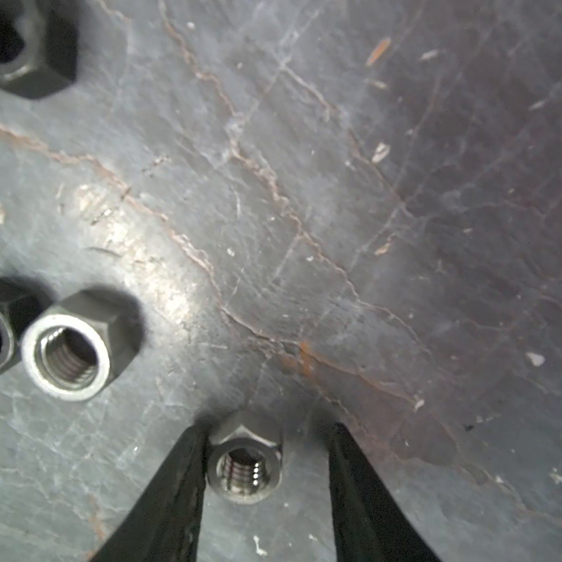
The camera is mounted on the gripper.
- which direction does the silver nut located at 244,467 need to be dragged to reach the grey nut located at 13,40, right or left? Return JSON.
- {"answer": "left"}
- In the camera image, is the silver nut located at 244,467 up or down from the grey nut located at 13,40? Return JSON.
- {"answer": "down"}
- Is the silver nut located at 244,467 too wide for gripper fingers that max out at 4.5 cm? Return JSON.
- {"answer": false}
